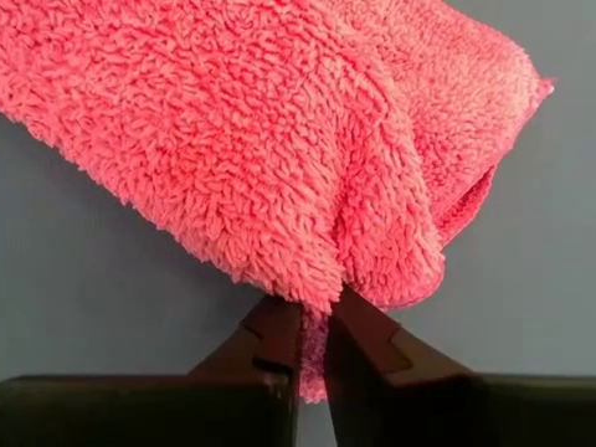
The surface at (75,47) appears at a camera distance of 0.090 metres.
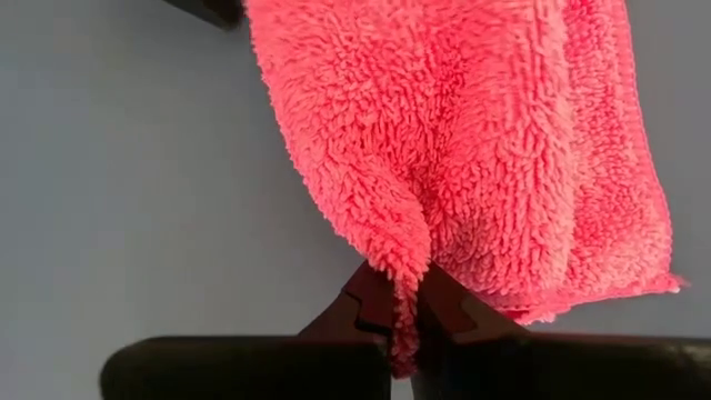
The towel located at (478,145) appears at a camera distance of 0.098 metres.
